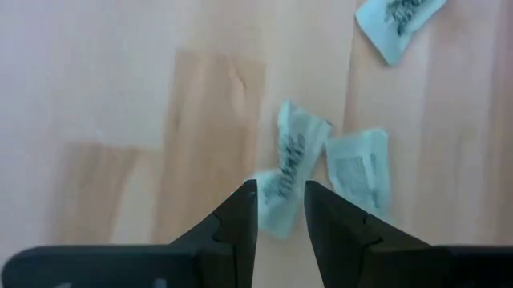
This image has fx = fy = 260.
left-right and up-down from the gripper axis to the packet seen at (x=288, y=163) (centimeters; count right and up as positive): [0.4, 0.5]
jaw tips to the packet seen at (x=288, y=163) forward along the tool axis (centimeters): 1.9
